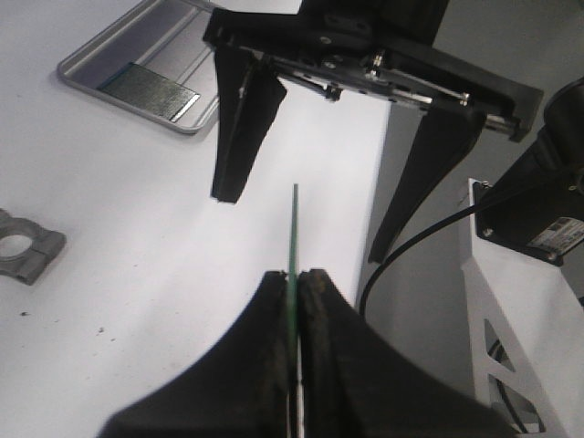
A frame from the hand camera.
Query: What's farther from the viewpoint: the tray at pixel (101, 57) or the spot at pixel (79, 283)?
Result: The more distant is the tray at pixel (101, 57).
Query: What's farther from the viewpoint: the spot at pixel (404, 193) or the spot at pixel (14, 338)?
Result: The more distant is the spot at pixel (14, 338).
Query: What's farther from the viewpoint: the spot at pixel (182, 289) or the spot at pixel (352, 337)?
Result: The more distant is the spot at pixel (182, 289).
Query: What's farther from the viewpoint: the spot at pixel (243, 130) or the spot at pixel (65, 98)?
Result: The more distant is the spot at pixel (65, 98).
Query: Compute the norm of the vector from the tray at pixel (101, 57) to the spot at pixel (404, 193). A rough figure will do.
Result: Roughly 0.39 meters in a straight line.
